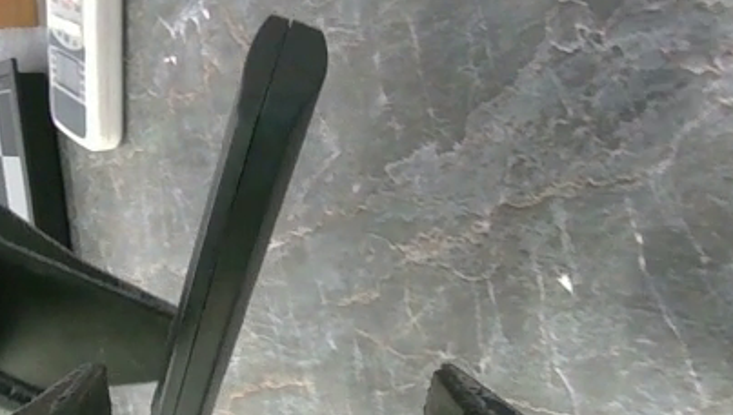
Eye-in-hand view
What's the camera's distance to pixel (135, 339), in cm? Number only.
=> 19.1
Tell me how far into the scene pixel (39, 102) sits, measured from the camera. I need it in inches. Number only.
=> 16.0
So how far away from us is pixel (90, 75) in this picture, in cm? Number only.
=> 32.9
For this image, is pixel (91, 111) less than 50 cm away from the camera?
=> yes
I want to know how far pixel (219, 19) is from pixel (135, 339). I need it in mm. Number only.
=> 128
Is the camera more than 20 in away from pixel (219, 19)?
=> no
